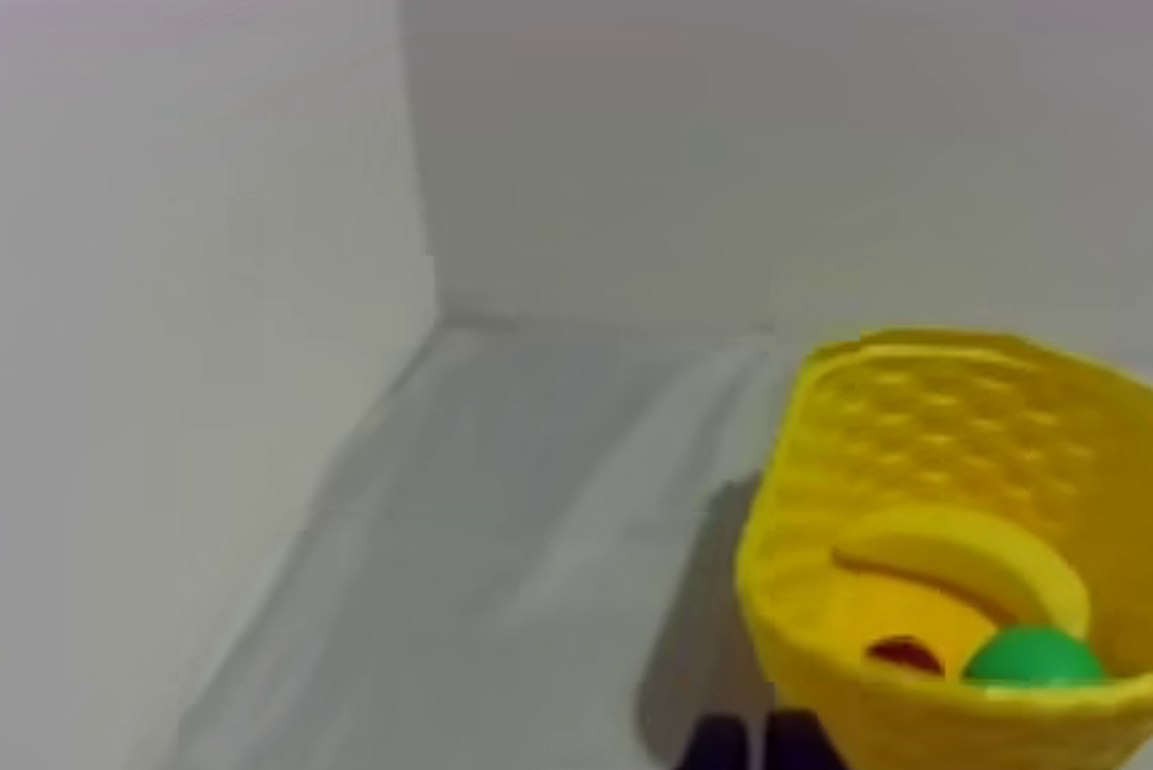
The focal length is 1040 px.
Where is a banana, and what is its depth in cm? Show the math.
Position in the image: (941, 544)
Edges: (862, 519), (1088, 598)
Apparent size = sqrt((1088 - 862)^2 + (598 - 519)^2) = 239 px
Real size: about 12.1 cm
Distance = focal length * real size / apparent size = 1040 * 12.1 / 239 = 52.7 cm
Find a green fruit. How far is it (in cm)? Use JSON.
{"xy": [1034, 659], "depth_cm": 40.7}
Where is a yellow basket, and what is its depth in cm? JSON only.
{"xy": [983, 422], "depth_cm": 51.8}
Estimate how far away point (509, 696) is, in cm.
47.8
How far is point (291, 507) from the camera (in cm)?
57.0
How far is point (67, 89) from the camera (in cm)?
34.6
